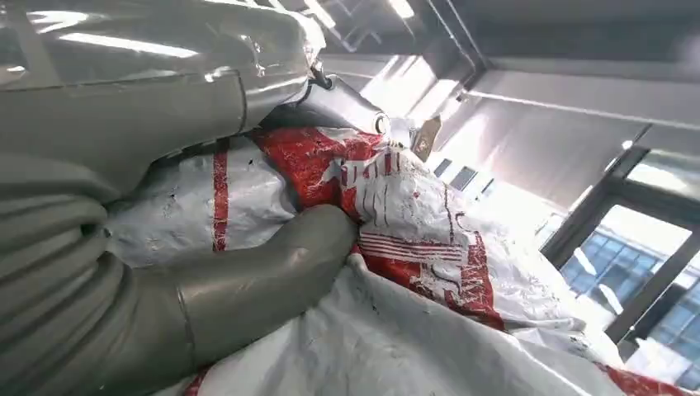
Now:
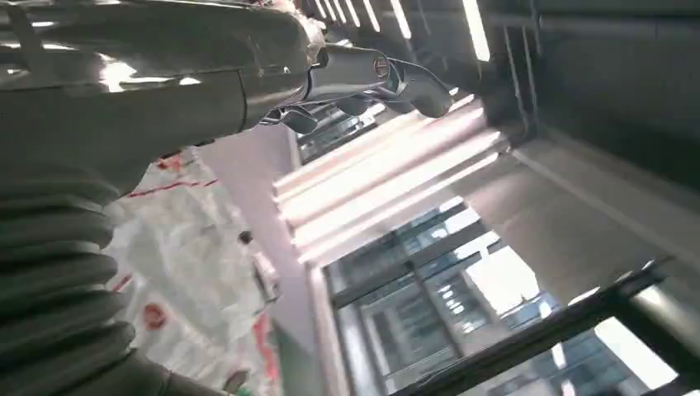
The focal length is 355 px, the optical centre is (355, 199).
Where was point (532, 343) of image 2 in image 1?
[553, 257]
